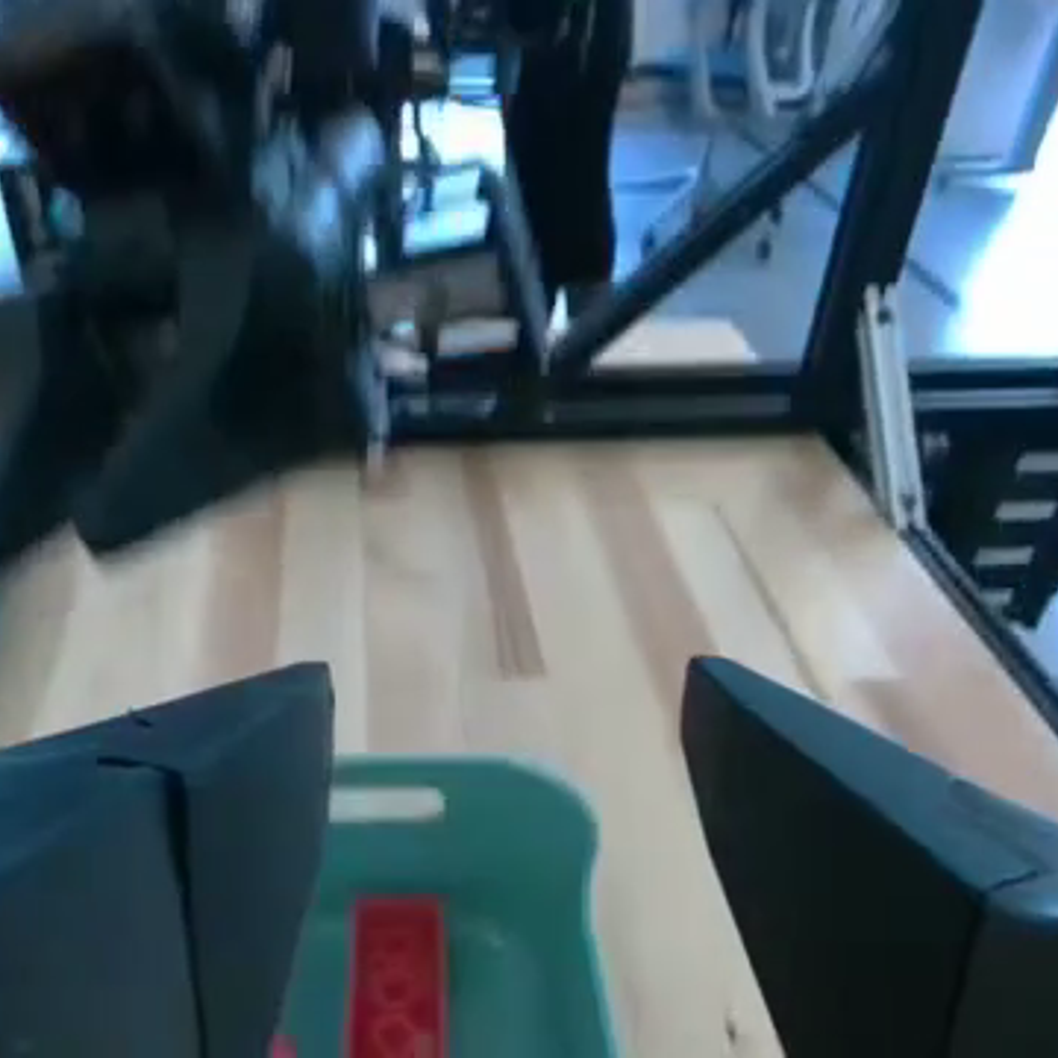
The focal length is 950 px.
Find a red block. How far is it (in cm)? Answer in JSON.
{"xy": [398, 980], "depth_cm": 32.0}
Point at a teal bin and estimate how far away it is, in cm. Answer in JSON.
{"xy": [456, 827], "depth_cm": 33.6}
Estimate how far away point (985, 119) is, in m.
3.513
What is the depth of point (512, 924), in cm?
35.0
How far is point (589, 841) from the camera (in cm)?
30.9
